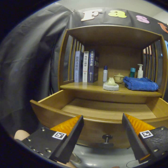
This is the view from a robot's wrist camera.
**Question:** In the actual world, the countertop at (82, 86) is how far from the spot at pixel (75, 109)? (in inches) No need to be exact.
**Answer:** 6

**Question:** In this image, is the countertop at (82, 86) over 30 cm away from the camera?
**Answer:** Yes

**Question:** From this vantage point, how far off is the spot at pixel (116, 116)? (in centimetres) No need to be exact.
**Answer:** 30

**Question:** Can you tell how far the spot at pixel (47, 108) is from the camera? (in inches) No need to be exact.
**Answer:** 8

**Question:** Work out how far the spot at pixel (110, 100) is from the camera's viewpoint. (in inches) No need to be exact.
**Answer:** 18

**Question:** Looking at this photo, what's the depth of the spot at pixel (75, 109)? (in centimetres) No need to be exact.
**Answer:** 39

